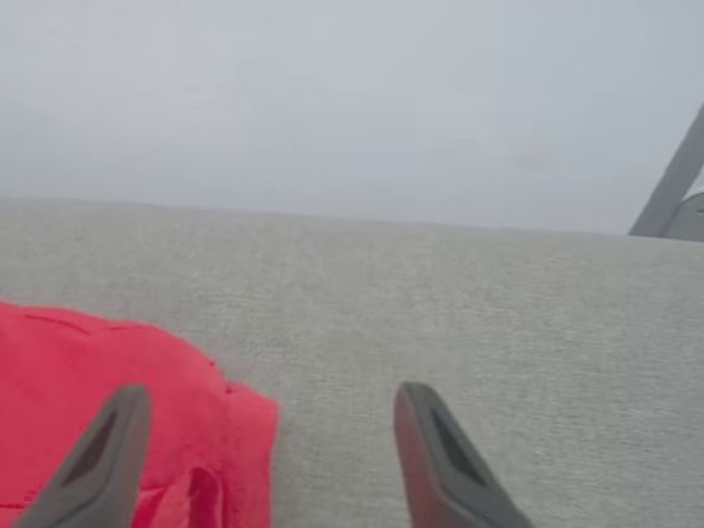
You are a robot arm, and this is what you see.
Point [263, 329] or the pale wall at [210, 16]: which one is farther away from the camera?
the pale wall at [210, 16]

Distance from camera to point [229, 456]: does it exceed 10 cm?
yep

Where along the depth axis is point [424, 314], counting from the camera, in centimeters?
29.7 cm

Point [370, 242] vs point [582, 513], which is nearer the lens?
point [582, 513]

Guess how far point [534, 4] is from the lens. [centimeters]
42.0 cm

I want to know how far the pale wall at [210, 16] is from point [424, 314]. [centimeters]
25.8 cm

